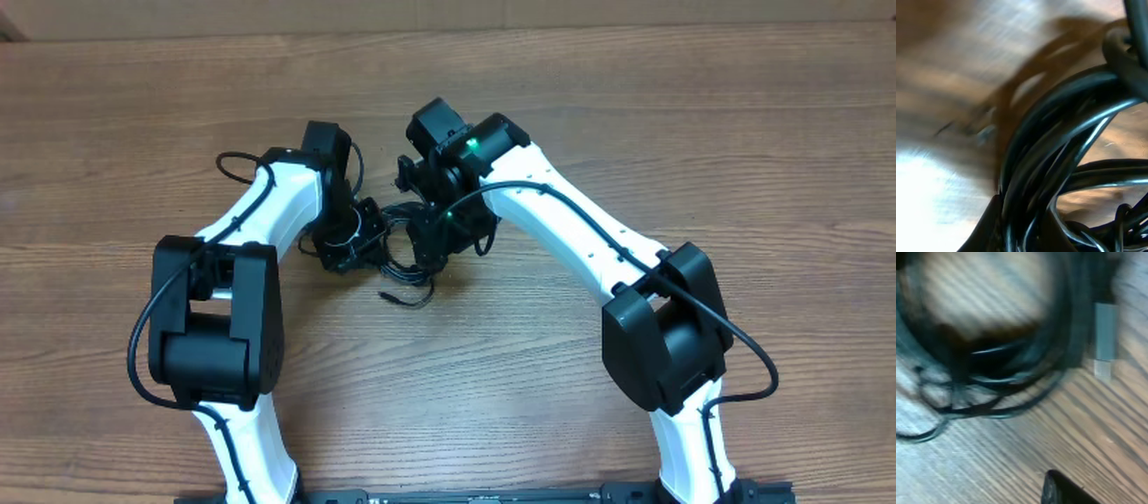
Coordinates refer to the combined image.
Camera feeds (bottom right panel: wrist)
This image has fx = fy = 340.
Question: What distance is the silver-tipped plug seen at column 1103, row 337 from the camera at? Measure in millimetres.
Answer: 165mm

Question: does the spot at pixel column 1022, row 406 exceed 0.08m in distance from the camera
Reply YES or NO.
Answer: YES

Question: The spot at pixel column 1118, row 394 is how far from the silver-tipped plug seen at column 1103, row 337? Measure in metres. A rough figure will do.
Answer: 0.03m

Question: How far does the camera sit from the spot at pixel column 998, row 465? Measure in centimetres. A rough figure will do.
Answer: 19cm

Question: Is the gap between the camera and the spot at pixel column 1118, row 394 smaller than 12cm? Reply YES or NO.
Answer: NO

